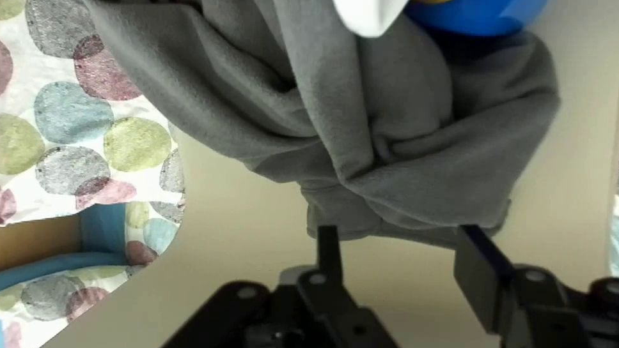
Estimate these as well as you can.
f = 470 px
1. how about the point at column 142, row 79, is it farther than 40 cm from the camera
No
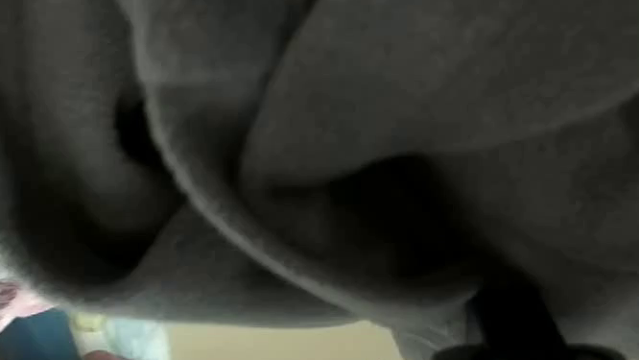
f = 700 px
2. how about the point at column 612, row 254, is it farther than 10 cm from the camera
Yes
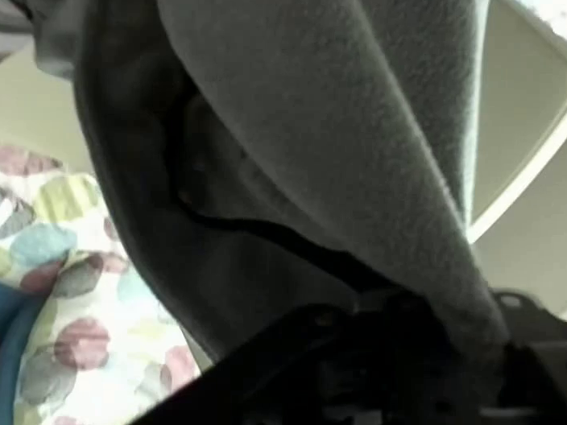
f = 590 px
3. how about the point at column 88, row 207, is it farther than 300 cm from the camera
No
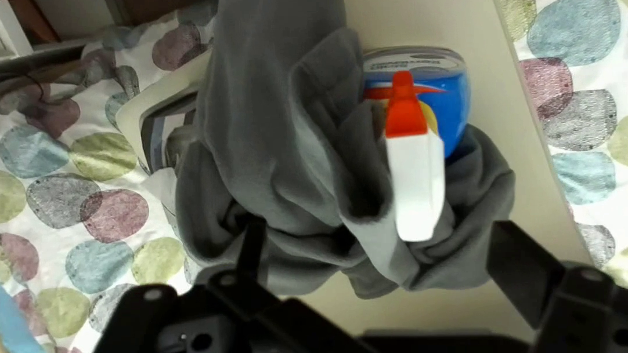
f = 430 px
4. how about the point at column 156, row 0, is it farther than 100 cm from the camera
Yes
